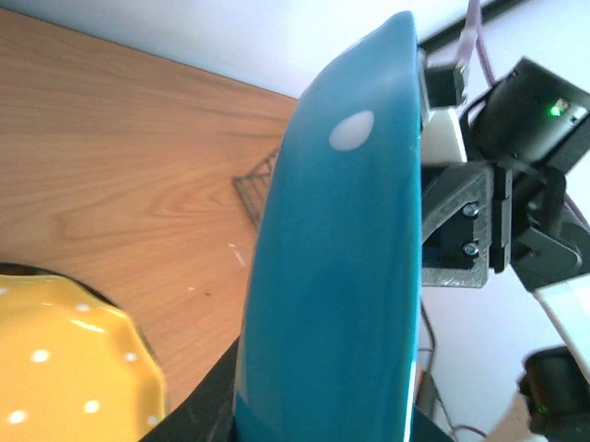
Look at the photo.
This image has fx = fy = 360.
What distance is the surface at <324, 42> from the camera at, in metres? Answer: ~0.612 metres
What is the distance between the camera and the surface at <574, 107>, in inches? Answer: ~8.8 inches
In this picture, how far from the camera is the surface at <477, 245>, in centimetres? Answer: ~16.1 centimetres
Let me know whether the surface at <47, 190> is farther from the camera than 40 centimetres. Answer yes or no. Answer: no
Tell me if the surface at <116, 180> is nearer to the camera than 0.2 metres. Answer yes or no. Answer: no
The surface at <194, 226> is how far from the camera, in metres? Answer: ~0.404 metres
